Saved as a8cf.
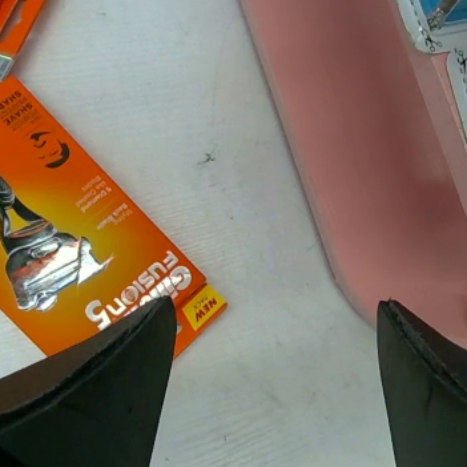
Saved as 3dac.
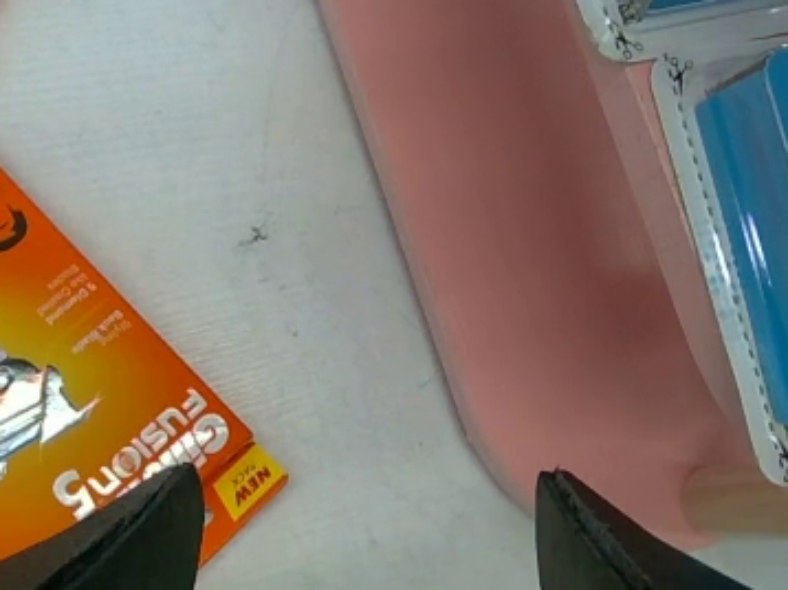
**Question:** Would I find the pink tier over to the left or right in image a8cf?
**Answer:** right

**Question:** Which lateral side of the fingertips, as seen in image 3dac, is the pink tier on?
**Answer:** right

